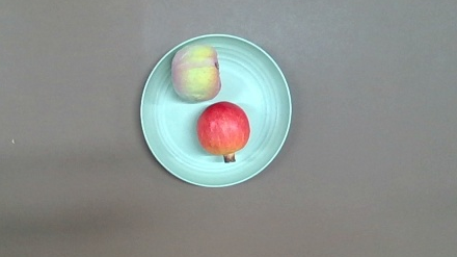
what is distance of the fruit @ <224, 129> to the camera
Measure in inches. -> around 21.8 inches
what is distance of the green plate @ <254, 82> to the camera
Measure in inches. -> around 23.7 inches
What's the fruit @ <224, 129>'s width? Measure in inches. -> around 2.9 inches
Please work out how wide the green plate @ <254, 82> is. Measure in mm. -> around 224 millimetres
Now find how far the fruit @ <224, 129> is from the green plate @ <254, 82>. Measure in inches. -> around 4.0 inches
